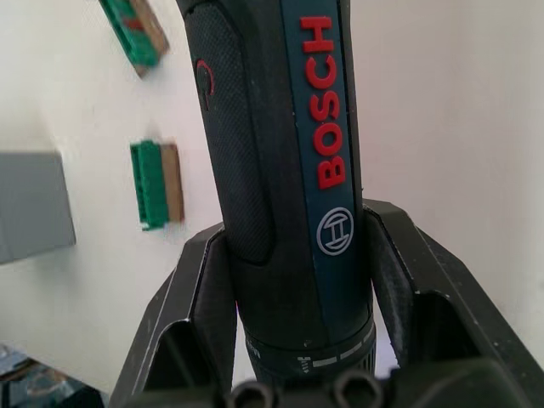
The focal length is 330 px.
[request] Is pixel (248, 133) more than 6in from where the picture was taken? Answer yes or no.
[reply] no
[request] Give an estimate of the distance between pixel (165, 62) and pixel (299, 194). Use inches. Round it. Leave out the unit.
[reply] 5
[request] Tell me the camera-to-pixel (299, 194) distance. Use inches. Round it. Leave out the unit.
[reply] 3
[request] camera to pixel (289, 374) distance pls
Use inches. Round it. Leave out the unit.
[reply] 3
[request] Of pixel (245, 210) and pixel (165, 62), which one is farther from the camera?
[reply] pixel (165, 62)
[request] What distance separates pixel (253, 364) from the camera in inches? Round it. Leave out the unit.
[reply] 4
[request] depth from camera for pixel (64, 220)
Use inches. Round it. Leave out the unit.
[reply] 9
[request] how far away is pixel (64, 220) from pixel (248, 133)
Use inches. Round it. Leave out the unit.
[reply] 9
